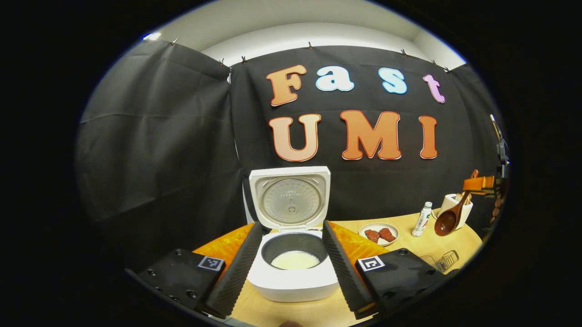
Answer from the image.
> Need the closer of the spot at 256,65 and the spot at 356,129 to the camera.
The spot at 356,129.
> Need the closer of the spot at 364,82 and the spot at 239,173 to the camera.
The spot at 364,82.
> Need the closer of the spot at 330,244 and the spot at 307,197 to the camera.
The spot at 330,244.
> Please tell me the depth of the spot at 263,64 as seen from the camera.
About 86.4 cm.
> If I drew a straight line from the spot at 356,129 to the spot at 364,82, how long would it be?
About 36.0 cm.
